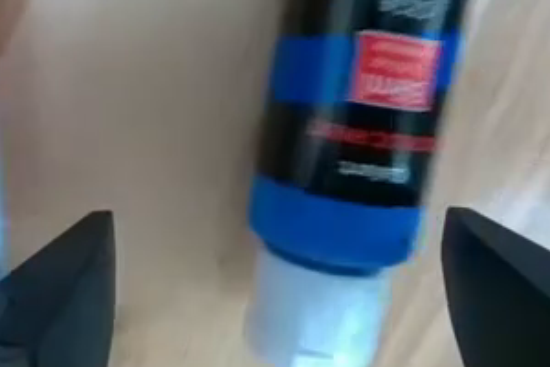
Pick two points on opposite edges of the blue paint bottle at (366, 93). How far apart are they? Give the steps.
Actual size: about 3.0 cm
Endpoints: (274, 73), (442, 111)
Size in the image = sqrt((442 - 274)^2 + (111 - 73)^2) = 172 px
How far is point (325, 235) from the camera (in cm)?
10.5
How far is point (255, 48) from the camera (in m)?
0.124
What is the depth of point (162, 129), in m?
0.123
